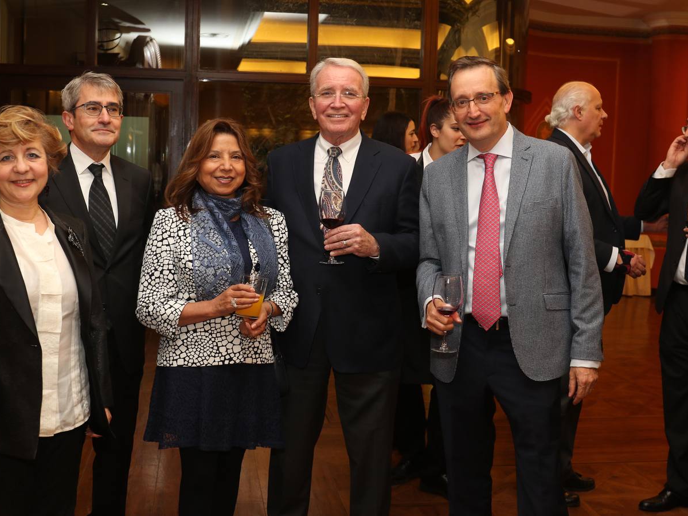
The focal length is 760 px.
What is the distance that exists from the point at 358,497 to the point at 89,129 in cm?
169

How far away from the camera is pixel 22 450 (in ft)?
6.71

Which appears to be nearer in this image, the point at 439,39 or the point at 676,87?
the point at 439,39

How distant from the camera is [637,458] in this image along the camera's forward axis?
13.8ft

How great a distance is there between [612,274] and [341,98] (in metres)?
1.62

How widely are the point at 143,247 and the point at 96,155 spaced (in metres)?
0.40

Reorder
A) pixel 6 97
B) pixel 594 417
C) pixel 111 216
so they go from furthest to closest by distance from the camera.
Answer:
pixel 6 97
pixel 594 417
pixel 111 216

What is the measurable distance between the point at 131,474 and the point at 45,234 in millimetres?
2015

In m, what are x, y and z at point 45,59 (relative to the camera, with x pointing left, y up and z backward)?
(2.76, 1.84, -6.91)

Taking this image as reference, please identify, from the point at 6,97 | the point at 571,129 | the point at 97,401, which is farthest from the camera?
the point at 6,97

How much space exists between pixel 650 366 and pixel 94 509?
5.07 m

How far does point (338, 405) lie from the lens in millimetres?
2731

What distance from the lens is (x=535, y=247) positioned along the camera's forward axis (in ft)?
7.92

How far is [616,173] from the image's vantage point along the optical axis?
12.5 meters

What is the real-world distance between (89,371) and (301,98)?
5.46 metres

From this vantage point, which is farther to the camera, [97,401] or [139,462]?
[139,462]

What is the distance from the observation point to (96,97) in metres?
2.85

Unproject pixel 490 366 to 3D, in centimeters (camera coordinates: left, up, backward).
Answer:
(-48, -36, -249)

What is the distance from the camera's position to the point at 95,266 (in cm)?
277

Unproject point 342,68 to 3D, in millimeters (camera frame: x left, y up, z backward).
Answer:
(5, 672, -2678)

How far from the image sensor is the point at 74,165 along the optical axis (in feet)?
9.34

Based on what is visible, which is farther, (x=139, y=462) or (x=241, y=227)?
(x=139, y=462)

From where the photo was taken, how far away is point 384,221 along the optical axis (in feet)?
8.94
